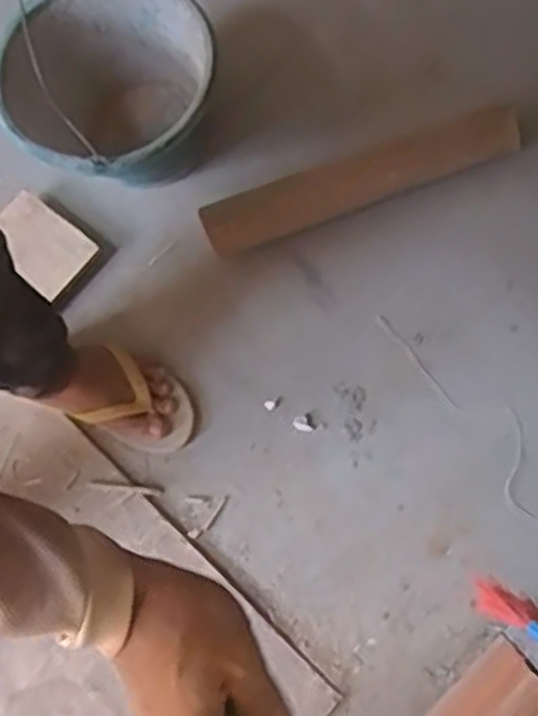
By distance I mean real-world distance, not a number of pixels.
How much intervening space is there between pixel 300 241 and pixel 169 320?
0.663 ft

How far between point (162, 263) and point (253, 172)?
186 mm

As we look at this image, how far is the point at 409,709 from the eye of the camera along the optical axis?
3.052 feet

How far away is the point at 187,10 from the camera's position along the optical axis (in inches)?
40.32

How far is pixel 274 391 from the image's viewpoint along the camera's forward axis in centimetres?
107.4

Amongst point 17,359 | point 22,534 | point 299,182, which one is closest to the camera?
point 22,534

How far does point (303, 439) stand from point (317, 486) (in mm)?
63

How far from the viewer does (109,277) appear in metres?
1.135

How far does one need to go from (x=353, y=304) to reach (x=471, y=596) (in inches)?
15.54

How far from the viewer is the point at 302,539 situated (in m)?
0.997

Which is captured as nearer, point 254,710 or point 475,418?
point 254,710

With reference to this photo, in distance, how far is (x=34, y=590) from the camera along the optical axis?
38.7cm

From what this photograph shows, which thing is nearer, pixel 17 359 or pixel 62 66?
pixel 17 359

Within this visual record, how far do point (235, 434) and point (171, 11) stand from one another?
536mm

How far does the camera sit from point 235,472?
1.042 m

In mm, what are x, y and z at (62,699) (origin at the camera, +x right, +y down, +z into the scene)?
(-240, 406, 1023)

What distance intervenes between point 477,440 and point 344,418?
0.554 ft

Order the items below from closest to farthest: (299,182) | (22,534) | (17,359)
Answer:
(22,534) < (17,359) < (299,182)

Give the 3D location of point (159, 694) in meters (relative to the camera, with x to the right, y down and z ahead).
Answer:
(-0.051, 0.161, 0.407)

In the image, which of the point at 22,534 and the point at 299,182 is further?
the point at 299,182

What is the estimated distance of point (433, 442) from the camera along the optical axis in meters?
1.018

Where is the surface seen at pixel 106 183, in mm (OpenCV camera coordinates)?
(-214, -235, 1149)

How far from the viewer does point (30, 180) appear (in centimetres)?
117.6
